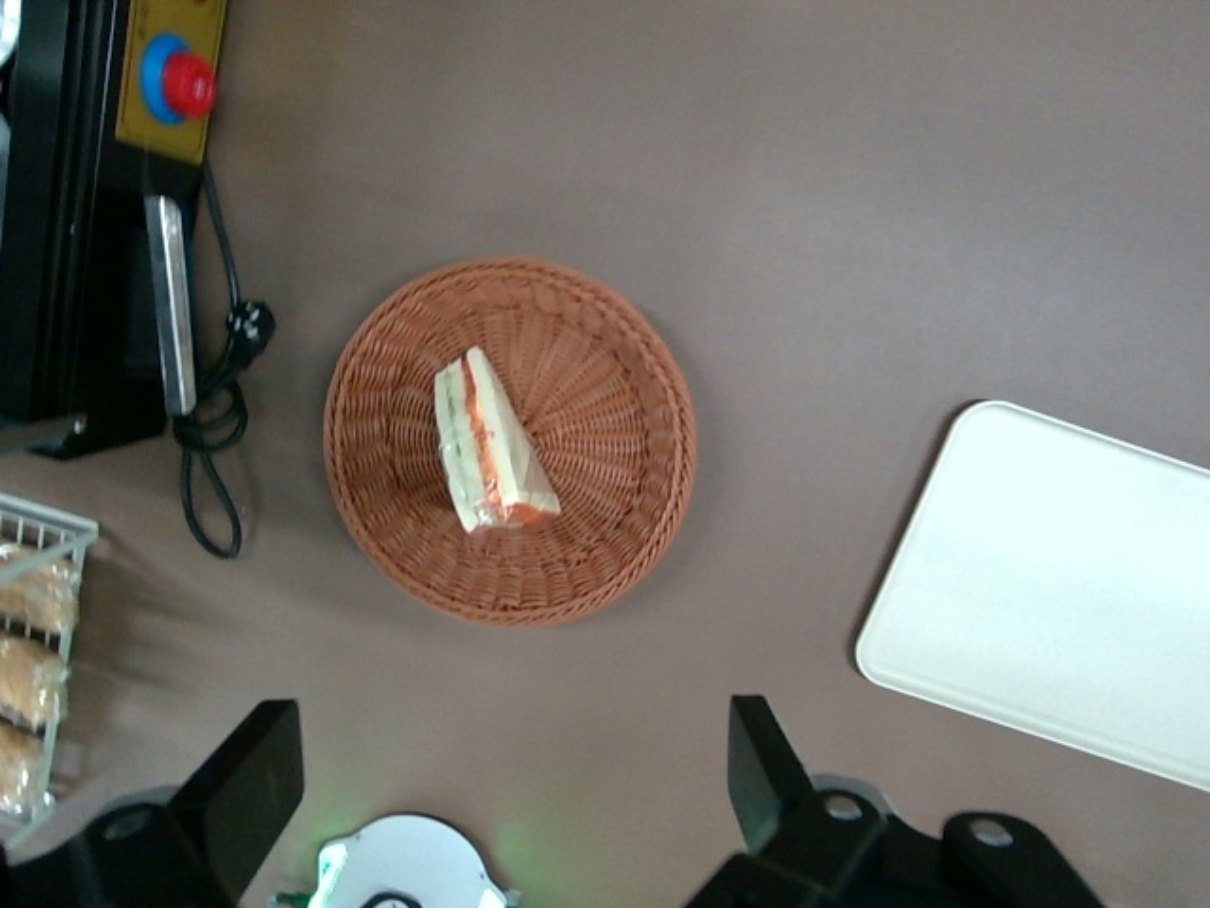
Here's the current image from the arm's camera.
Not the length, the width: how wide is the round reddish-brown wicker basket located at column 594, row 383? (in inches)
11.4 inches.
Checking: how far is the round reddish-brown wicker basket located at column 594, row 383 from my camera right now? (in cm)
59.7 centimetres.
